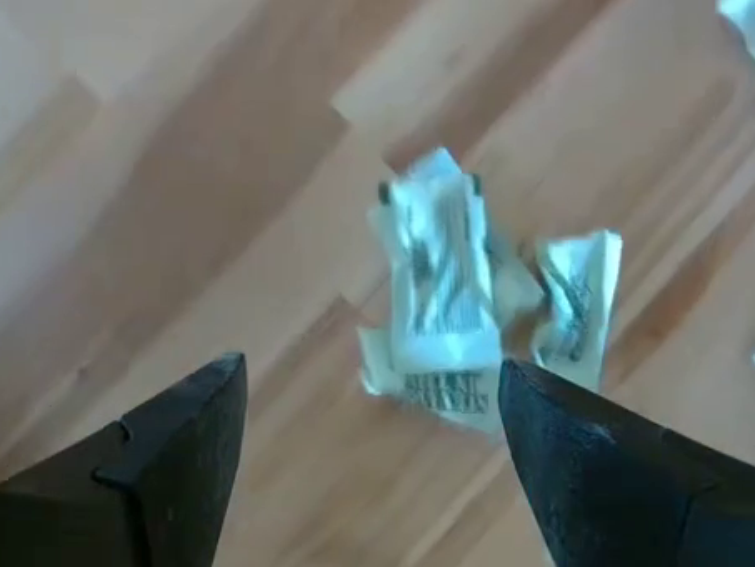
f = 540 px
the packets near (437,304) range from camera ... 174 mm.
the packets near (437,304) L-R distance from jaws ... 24 mm right.
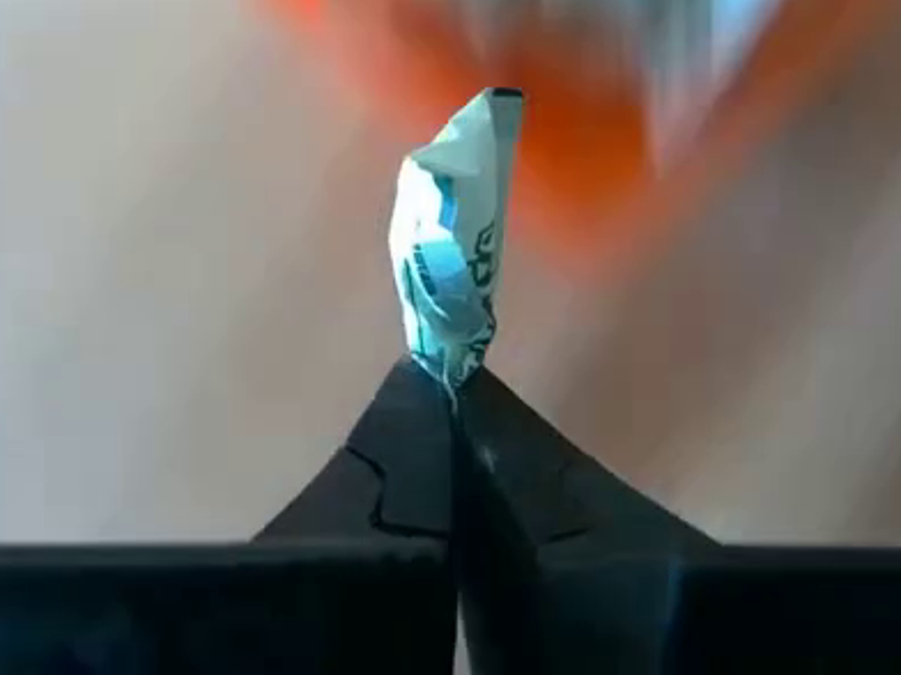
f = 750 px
the bin near (559,56) range from camera ... 191 mm.
the bin near (559,56) L-R distance from jaws ... 36 mm right.
